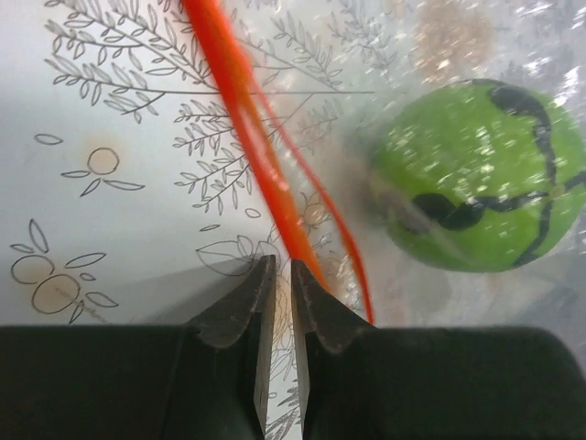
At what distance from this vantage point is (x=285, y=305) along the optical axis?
0.166m

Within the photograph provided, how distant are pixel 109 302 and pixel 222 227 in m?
0.046

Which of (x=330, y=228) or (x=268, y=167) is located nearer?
(x=268, y=167)

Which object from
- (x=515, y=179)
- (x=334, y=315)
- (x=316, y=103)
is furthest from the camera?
(x=316, y=103)

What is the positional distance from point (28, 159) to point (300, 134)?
0.309 feet

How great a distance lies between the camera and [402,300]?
9.01 inches

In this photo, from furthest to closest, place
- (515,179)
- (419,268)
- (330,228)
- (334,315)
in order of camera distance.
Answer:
1. (419,268)
2. (330,228)
3. (515,179)
4. (334,315)

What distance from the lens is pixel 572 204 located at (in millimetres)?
132

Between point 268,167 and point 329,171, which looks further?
point 329,171

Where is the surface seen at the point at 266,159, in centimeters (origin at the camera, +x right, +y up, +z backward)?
(-0.7, 2.5, -14.1)

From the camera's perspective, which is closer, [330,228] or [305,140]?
[305,140]

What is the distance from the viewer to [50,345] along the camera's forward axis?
0.033 meters

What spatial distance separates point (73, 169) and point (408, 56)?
0.160 meters

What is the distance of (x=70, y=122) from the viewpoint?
0.323 ft

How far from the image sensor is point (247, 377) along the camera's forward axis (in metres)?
0.069

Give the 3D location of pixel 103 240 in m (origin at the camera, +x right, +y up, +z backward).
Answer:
(-0.057, -0.005, -0.111)

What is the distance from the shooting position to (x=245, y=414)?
70 millimetres

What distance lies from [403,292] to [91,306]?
0.588 ft

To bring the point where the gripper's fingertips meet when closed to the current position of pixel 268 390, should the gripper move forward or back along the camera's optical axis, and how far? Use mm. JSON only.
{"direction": "forward", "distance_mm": 23}

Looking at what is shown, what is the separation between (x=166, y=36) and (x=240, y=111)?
1.31 inches

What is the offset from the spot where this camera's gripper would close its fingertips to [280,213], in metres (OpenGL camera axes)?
(-0.001, 0.022, -0.002)

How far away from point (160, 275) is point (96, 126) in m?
0.052

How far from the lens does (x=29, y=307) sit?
10.3cm

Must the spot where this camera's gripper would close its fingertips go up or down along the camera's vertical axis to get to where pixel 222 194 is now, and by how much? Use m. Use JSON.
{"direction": "up", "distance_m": 0.029}

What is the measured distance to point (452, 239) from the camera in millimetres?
140

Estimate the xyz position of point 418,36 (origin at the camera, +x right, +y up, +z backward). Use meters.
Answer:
(0.067, 0.095, -0.180)

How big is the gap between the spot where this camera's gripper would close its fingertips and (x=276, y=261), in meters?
0.007
